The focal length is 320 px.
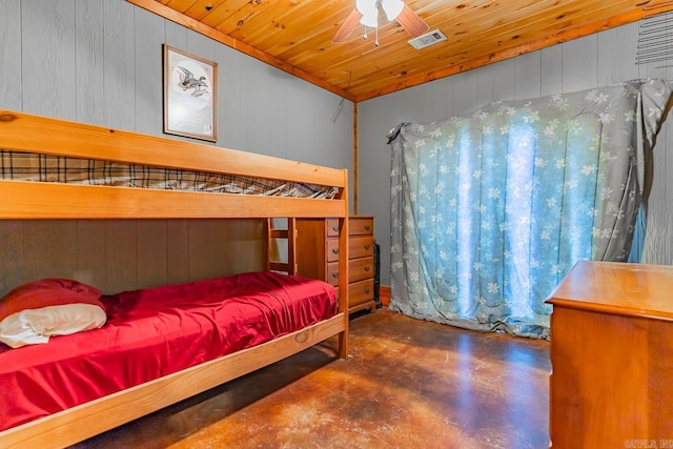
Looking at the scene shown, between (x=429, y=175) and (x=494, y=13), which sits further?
(x=429, y=175)

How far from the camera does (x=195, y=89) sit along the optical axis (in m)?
2.38

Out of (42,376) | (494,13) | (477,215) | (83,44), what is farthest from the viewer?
(477,215)

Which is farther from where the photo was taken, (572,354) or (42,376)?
(42,376)

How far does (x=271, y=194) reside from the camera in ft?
5.92

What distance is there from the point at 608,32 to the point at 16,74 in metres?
3.85

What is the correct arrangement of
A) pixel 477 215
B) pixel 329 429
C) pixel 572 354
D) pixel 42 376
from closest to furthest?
pixel 572 354, pixel 42 376, pixel 329 429, pixel 477 215

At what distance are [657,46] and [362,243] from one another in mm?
2609

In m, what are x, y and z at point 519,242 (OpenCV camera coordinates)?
(1.53, 0.15, 2.68)

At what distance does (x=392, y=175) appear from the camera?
340 cm

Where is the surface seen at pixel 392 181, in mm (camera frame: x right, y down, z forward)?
(596, -457, 3404)

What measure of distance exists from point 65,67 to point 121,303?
55.0 inches

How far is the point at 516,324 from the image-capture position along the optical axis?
2678 mm

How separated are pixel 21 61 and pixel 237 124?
50.8 inches

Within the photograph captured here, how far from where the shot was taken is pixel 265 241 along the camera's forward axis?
2.82 metres

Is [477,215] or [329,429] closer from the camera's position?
[329,429]

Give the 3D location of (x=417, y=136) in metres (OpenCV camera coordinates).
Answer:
(0.82, -0.89, 3.23)

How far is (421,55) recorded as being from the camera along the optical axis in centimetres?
291

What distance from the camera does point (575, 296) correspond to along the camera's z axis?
35.4 inches

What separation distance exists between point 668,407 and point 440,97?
3.03 meters

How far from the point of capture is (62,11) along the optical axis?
1843 mm

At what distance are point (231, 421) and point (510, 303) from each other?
7.64ft

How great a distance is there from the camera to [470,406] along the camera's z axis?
166 centimetres
